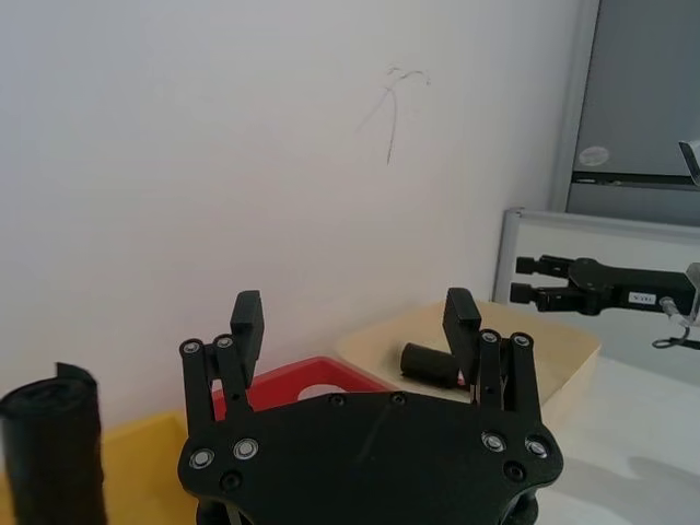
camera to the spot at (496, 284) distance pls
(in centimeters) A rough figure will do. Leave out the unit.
104
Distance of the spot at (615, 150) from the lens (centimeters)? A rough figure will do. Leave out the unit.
110
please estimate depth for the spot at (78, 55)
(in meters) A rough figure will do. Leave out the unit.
0.34
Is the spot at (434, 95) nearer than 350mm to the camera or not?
no
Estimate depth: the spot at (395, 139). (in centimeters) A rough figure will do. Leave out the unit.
68
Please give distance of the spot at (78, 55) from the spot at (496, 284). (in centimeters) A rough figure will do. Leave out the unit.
93
